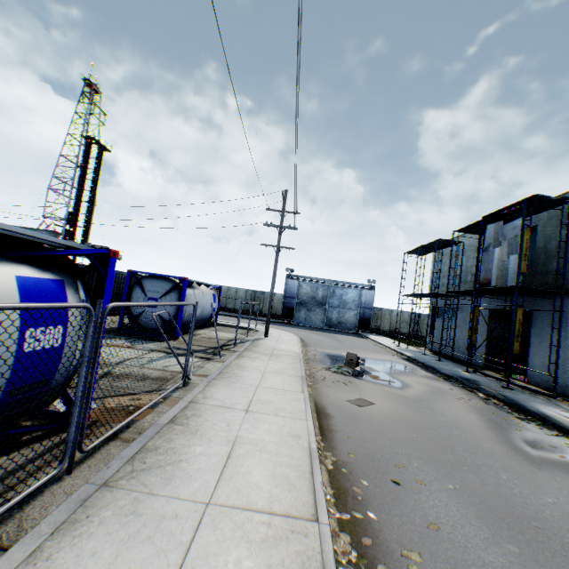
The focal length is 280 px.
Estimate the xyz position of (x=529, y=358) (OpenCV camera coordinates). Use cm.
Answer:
(1331, 403, 1546)

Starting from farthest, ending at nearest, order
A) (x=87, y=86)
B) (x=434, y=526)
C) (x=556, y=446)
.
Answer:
(x=87, y=86) → (x=556, y=446) → (x=434, y=526)

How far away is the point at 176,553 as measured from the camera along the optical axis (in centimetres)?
274

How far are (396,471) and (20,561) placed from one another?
5.13 m

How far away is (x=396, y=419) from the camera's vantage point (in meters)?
7.71

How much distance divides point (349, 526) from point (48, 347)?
469 cm

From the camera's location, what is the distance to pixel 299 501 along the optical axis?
369cm

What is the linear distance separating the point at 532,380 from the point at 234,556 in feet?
60.8

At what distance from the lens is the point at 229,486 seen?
3789mm

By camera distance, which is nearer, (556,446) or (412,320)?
(556,446)

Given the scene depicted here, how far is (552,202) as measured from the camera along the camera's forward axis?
13438mm

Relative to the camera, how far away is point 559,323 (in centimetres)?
1307

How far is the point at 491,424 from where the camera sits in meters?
8.37

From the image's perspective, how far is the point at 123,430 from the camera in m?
4.81

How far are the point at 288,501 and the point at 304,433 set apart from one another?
203 centimetres

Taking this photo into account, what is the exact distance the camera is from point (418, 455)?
229 inches

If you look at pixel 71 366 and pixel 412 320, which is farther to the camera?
pixel 412 320

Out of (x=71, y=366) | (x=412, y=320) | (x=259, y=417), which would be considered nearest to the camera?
(x=71, y=366)

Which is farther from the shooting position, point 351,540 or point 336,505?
point 336,505

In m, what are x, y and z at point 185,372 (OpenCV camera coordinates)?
(-2.53, 2.26, 7.27)

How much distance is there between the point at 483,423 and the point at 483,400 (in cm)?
331

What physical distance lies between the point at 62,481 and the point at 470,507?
18.9 ft

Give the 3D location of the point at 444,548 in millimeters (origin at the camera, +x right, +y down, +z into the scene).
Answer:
(1986, 3263, 3521)
